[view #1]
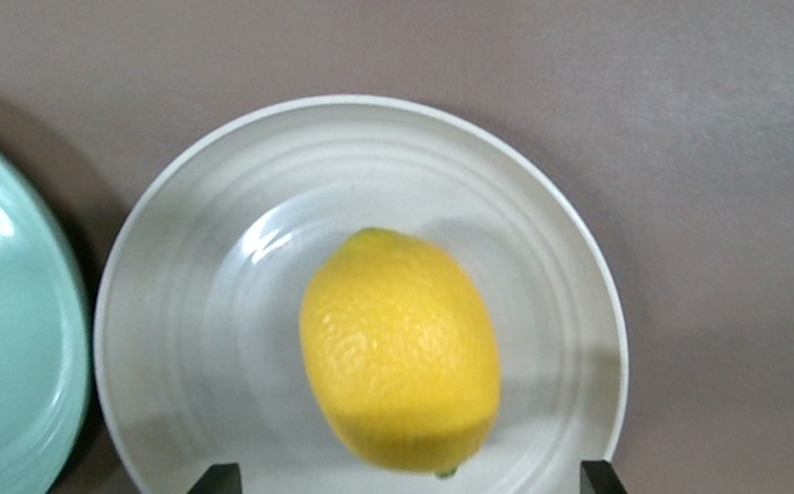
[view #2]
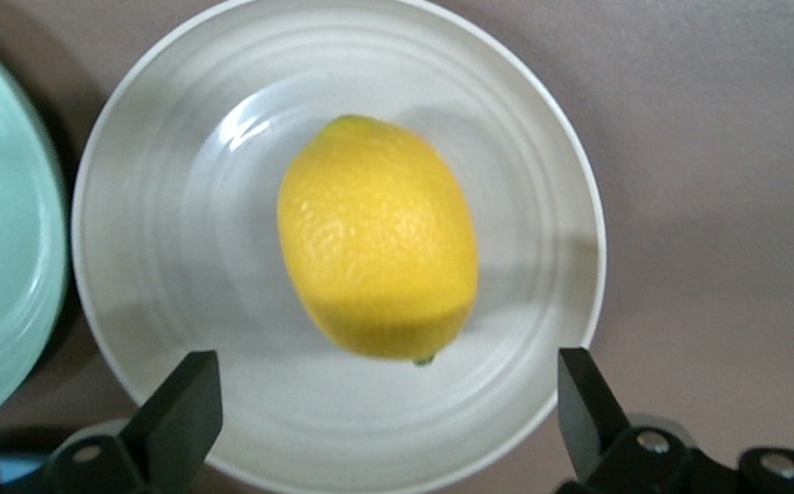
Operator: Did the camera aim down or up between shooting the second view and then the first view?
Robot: up
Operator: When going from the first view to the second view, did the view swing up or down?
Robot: down
